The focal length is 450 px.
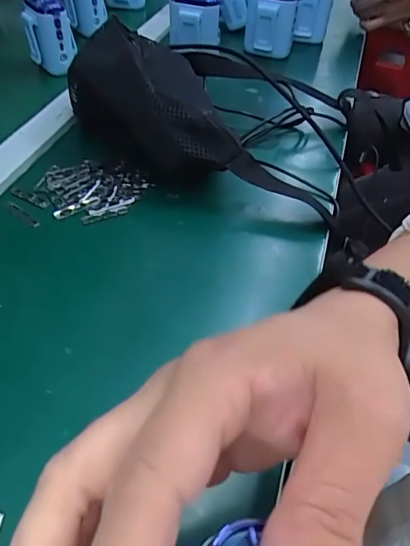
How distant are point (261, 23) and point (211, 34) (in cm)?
7.4

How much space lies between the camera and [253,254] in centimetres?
38.4

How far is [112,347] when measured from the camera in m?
0.306

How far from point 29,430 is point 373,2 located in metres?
0.733

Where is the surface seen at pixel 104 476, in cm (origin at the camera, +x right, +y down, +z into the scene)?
(-2.9, 5.9, 12.9)

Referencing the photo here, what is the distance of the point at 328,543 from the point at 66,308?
0.869ft

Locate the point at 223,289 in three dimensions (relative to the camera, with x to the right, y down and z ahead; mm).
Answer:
(14, 13, 351)

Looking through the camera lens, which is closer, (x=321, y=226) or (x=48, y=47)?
(x=321, y=226)

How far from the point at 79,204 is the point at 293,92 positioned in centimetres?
27.5

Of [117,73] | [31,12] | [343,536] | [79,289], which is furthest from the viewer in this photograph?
[31,12]

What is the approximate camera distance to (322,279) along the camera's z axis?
0.652 feet

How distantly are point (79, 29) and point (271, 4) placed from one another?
0.974 ft

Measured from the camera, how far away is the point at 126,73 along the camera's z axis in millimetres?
414

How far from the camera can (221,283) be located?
1.165 ft

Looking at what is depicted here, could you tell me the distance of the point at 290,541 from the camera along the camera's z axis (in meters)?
0.101

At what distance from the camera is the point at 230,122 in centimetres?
53.3

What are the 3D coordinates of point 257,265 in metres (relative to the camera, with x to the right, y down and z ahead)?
(0.043, -0.006, 0.373)

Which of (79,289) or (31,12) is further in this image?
(31,12)

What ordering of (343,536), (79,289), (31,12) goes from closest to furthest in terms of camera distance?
1. (343,536)
2. (79,289)
3. (31,12)

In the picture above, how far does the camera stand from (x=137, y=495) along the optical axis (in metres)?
0.099

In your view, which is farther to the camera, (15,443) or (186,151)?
(186,151)

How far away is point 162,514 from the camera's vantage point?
0.320ft

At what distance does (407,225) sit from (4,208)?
0.332 meters
